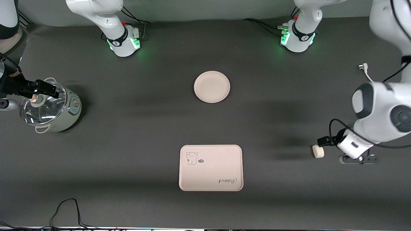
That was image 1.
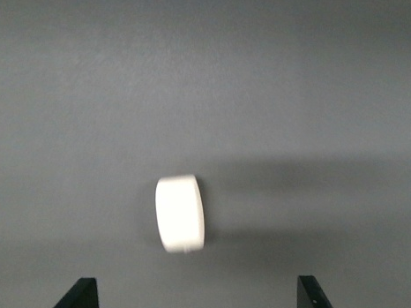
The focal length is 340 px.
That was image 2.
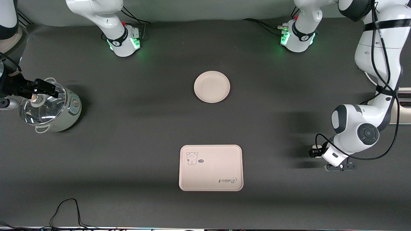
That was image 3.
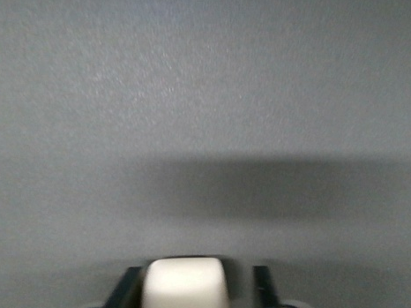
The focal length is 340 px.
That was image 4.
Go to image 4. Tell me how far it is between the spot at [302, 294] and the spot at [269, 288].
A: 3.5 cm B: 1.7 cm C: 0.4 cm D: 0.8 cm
A

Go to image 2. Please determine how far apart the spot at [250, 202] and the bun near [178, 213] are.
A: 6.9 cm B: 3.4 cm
A

